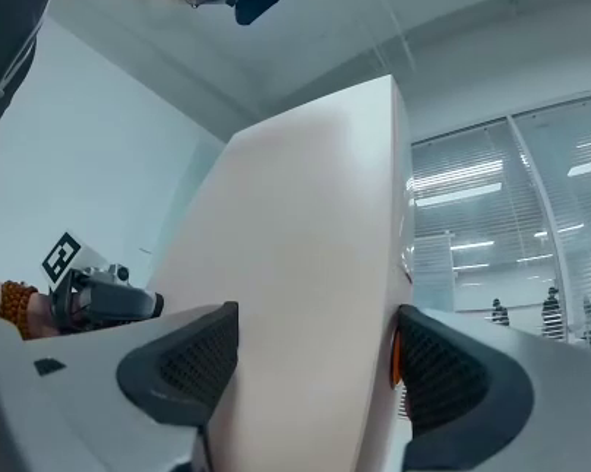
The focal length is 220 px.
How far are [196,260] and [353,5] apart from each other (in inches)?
83.77

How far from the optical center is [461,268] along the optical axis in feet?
3.105

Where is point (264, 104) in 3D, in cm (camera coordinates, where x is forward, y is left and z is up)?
(228.0, 38.8, 152.0)

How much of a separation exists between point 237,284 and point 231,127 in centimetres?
239.5

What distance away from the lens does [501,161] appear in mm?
880

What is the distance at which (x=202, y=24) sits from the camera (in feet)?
4.598

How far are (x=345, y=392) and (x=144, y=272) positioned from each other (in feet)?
5.140

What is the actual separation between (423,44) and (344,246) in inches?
94.68

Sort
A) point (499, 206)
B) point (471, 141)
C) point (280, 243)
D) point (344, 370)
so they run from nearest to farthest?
point (344, 370), point (280, 243), point (499, 206), point (471, 141)

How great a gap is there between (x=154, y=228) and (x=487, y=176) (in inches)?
80.28

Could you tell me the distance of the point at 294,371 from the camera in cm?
9.2

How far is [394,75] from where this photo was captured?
1.555 metres

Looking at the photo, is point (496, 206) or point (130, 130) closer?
point (496, 206)

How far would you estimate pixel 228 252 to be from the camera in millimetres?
138

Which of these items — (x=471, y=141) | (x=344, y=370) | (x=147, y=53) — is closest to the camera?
(x=344, y=370)

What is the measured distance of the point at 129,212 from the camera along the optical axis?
4.015 feet

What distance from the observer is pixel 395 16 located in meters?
1.124

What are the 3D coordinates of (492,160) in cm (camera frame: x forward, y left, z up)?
(91.7, -109.8, 38.4)

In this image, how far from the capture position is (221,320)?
8.8cm

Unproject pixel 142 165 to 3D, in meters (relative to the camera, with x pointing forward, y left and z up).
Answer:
(1.275, 1.031, 0.433)

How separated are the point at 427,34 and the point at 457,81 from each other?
2.141 feet

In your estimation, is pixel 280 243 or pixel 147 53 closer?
pixel 280 243

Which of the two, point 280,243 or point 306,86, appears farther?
point 306,86
